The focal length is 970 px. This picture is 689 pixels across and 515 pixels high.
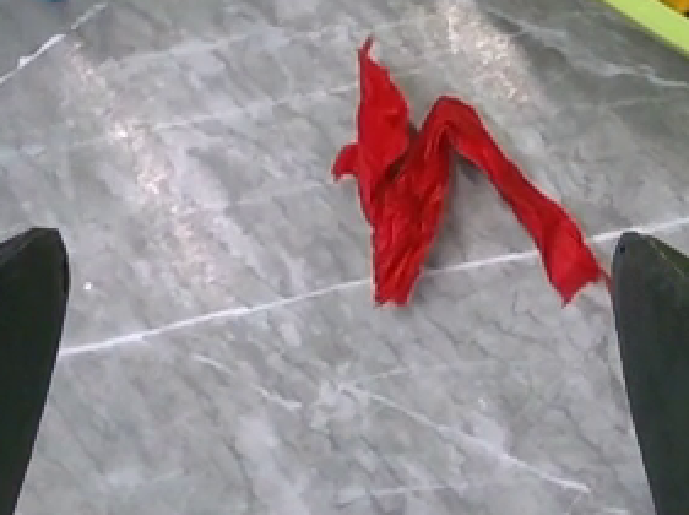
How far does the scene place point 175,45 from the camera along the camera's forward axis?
1.235ft

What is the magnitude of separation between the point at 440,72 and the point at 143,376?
0.16 meters

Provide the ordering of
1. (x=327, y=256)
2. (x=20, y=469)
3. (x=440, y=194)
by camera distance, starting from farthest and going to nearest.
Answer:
(x=327, y=256), (x=440, y=194), (x=20, y=469)

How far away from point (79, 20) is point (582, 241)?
0.22m

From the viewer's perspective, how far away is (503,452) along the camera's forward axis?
349 mm

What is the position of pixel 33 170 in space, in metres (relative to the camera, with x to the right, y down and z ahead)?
(-0.125, -0.035, 0.388)

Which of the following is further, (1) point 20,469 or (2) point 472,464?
(2) point 472,464

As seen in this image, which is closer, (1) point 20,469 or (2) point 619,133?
(1) point 20,469

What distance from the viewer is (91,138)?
1.257 feet

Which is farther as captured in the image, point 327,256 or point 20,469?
point 327,256

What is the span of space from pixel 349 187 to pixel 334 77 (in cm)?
4.3

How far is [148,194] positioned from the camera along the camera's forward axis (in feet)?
1.24

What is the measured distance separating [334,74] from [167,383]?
5.24 inches

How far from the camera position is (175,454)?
14.74 inches

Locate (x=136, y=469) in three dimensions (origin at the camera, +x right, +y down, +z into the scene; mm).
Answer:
(-78, 79, 377)

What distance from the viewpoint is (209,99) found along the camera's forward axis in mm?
373

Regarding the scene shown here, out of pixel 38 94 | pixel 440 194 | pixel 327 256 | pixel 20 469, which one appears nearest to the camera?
pixel 20 469

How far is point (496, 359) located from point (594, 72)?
4.31 inches

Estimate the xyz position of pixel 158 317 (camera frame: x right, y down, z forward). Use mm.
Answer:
(-71, 22, 376)

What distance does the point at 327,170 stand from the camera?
1.192ft

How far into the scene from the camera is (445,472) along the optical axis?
1.160 feet

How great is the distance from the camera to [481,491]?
35.1cm

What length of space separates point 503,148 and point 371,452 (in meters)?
0.12
